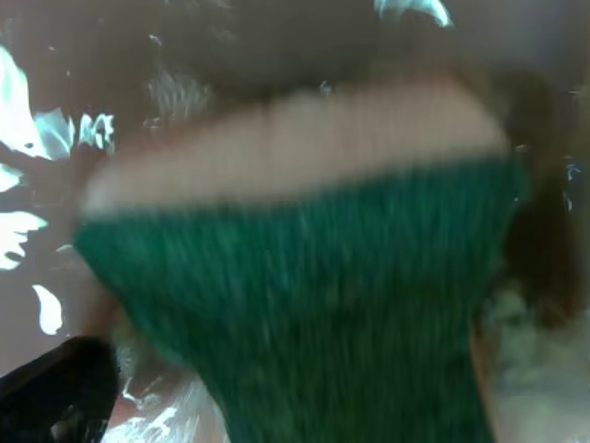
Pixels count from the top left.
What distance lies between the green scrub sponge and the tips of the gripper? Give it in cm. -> Approx. 2.9 cm.
